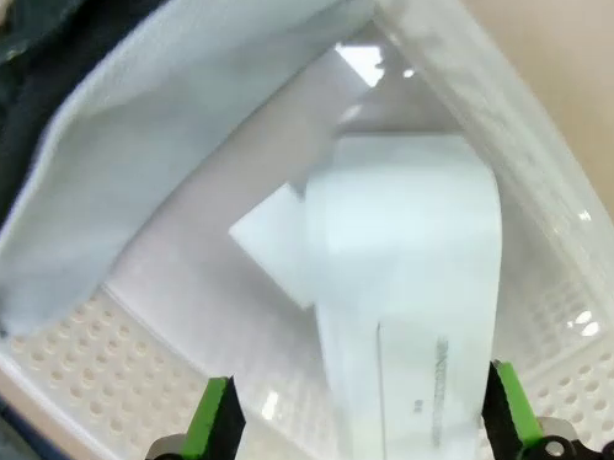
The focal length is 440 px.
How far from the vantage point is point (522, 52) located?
0.14 metres

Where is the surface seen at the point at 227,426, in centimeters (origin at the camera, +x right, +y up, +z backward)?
(-2.4, -5.7, -12.0)

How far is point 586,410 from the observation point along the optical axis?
0.16 m

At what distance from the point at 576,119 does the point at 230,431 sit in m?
0.17

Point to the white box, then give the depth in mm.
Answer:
[412, 317], 110 mm

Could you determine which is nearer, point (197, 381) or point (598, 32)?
point (598, 32)

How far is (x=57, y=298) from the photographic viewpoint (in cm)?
17.3

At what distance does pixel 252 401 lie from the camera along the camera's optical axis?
23.6 cm

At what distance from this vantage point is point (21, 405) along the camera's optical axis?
11.79 inches

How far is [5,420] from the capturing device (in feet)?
0.99

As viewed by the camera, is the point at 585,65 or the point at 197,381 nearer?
the point at 585,65

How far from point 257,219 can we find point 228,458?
0.10 meters

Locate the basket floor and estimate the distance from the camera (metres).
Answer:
(167, 378), 0.215 metres

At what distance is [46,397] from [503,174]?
8.36 inches

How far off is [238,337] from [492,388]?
0.433ft

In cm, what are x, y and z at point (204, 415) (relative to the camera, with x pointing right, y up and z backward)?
(-2.9, -5.1, -11.4)

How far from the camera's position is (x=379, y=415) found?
128mm

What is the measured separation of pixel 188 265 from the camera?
20.3 centimetres

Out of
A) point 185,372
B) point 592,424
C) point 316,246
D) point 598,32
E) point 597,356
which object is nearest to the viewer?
point 316,246
